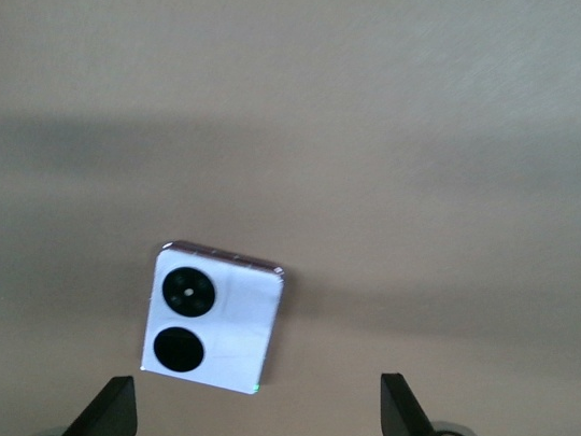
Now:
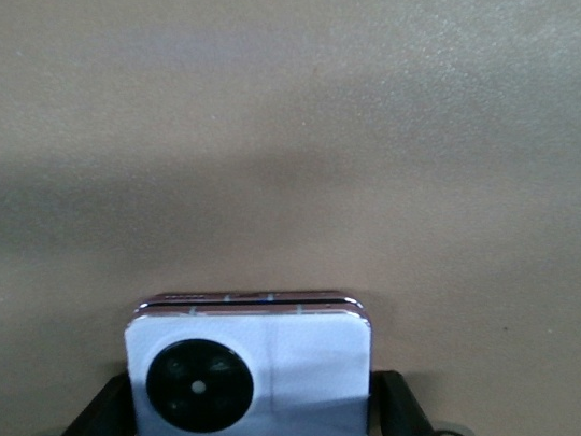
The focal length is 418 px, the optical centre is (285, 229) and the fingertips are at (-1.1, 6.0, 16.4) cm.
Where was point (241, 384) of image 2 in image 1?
[209, 296]
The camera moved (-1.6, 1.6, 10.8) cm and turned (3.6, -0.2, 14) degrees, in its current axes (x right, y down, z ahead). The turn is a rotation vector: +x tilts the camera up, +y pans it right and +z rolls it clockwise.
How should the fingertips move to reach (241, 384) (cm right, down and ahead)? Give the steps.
Match in image 1: (209, 296)
Lens distortion: small
Without the rotation = (209, 296) rotated by (-3.6, 0.2, -14) degrees = (231, 339)
Shift in y = 339 - 384 = -45 px
Pixels from centre = 339 - 229 = 110 px
Depth = (focal length × move down - pixels from centre × move ahead) / shift = (418 × 1.6 - 110 × 10.8) / (-45) = (668.8 - 1188) / (-45) = -519.2 / (-45) = 11.5 cm
Right of the camera = (x - centre x) × depth / focal length = (241 - 285) × 11.5 / 418 = -1.2 cm
Down from the camera = (y - centre y) × depth / focal length = (384 - 229) × 11.5 / 418 = 4.3 cm
From the fingertips = (right, down, depth) - fingertips = (-1.2, 4.3, 11.5) - (-1.1, 6.0, 16.4) = (-0.1, -1.7, -4.9) cm
Between the fingers? no
